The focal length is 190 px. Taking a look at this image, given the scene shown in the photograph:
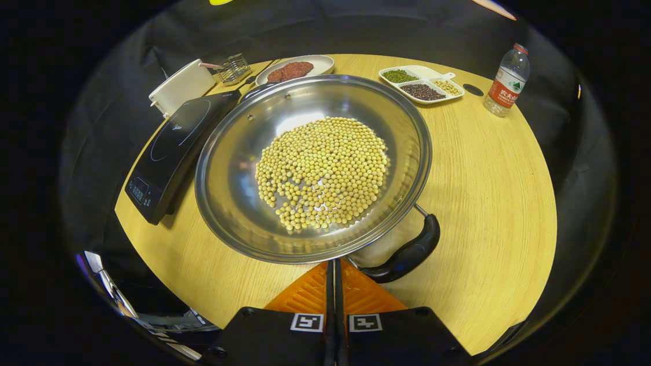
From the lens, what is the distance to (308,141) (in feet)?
0.826

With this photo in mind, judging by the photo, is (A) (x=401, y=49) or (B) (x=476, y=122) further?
(A) (x=401, y=49)

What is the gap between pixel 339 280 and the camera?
0.105 meters

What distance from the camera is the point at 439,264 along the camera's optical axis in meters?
0.158

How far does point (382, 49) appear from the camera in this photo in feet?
1.361

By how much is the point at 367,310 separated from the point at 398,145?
0.187 m

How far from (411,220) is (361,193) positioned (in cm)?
6.8

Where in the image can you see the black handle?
[405,256]

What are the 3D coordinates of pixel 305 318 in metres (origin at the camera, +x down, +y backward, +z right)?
(0.068, -0.062, -0.010)

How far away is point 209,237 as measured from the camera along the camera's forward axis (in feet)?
0.748

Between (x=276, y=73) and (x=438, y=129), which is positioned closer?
(x=438, y=129)

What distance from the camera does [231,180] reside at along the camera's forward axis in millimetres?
220

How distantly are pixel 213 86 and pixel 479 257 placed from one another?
35.06 inches

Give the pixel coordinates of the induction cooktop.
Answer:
[171, 145]

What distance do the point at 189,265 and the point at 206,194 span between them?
0.156m

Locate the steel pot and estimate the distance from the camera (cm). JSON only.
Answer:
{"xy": [235, 163], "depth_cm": 23.4}

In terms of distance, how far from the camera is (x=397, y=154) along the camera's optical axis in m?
0.199

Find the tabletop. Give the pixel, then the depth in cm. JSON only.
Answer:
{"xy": [484, 205], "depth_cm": 17.5}

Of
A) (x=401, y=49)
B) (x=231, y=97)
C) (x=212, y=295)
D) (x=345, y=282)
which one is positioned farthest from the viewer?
(x=401, y=49)

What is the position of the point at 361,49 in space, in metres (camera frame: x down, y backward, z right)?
(-0.482, -0.438, 0.106)

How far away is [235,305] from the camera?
171 mm
